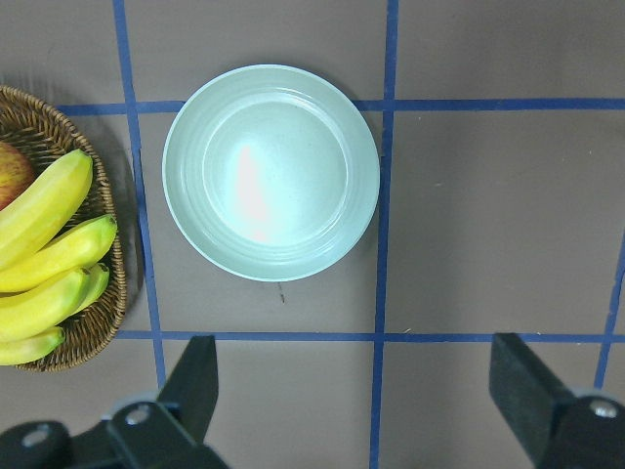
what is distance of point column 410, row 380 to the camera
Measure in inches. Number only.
19.7

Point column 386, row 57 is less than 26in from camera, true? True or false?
True.

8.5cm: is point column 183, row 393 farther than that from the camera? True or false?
True.

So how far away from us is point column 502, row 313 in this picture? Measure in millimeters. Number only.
474

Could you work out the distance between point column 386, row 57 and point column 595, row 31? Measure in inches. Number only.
7.2

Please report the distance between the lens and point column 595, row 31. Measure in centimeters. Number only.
39.6

